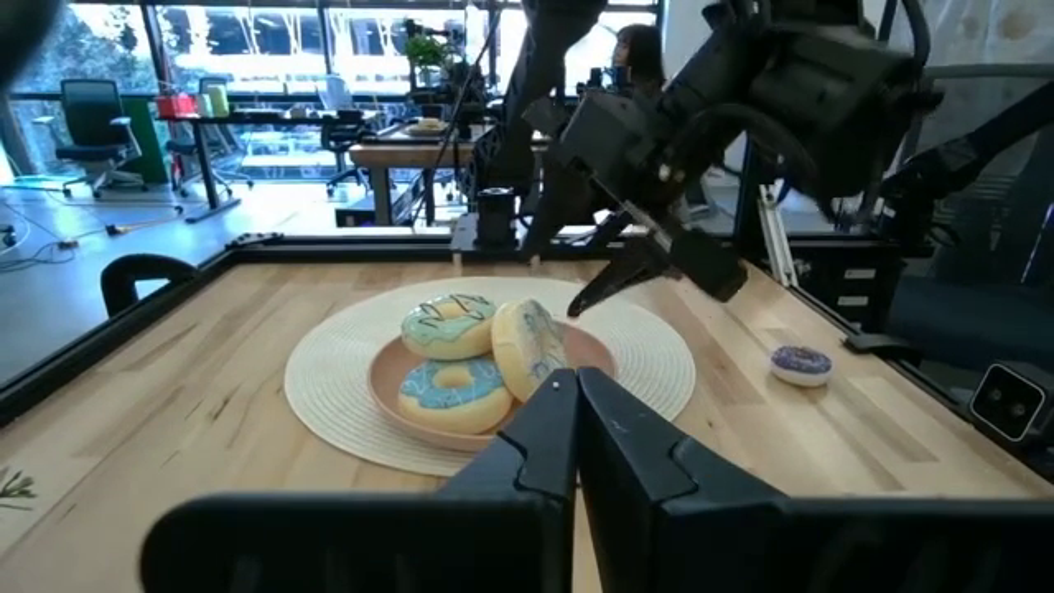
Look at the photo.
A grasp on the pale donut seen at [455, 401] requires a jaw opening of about 8 cm.
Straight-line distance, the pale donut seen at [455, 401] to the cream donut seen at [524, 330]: 7 cm.
